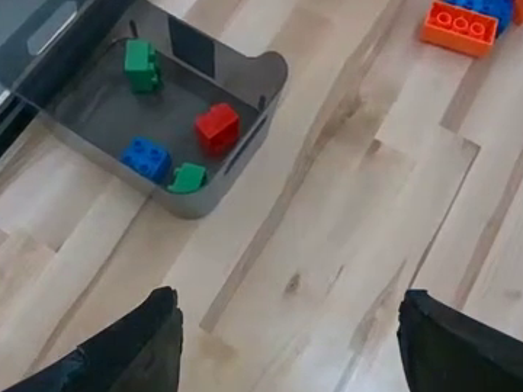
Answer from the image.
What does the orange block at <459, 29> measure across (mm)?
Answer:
Best guess: 39mm.
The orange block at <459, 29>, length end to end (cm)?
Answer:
It's about 6cm long.
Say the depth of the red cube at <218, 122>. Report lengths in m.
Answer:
I'd estimate 0.39m.
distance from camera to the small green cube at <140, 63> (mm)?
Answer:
Roughly 403mm from the viewpoint.
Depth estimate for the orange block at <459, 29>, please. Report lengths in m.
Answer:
Around 0.44m.
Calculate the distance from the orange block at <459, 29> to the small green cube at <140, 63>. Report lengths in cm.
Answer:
Close to 30cm.
